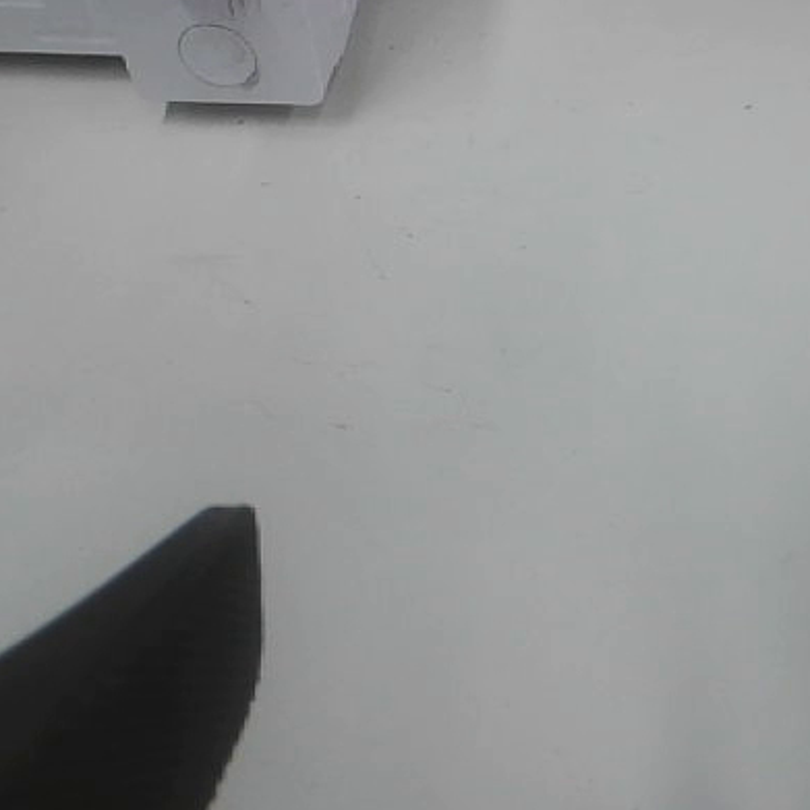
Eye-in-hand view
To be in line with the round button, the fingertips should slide 15cm to the left.
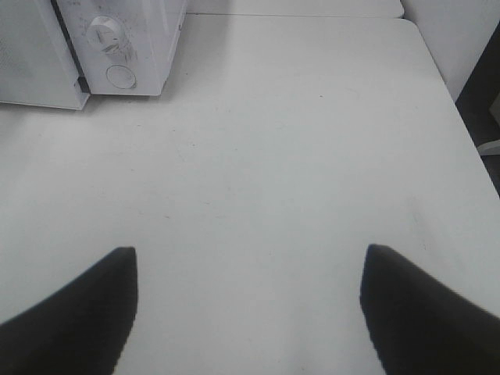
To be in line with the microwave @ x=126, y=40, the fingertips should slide 14cm to the left.
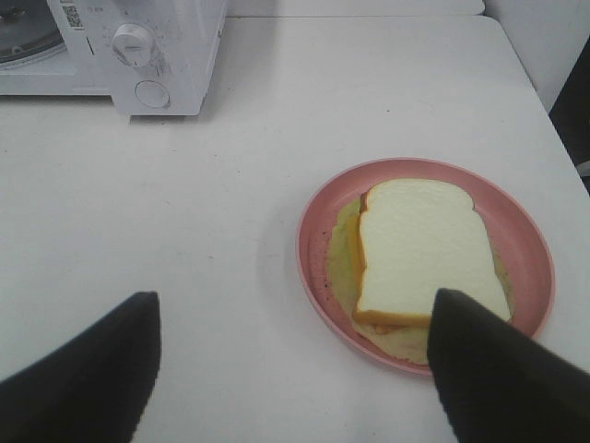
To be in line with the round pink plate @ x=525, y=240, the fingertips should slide 21cm to the right.
